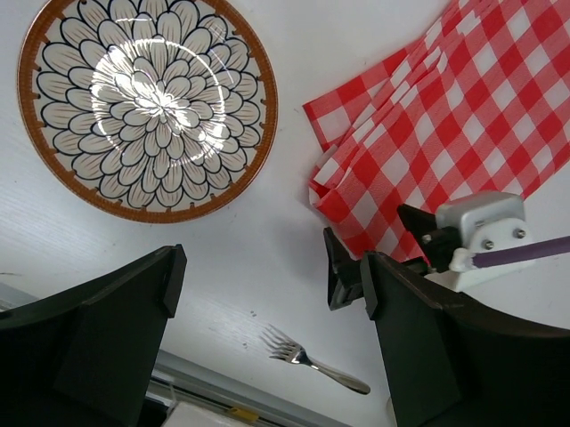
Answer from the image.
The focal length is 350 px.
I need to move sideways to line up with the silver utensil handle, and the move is 8.6 cm to the right.
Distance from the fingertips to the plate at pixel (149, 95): 23.6 cm.
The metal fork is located 32.5 cm from the end effector's fingertips.
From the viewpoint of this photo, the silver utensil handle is 47.9 cm away.
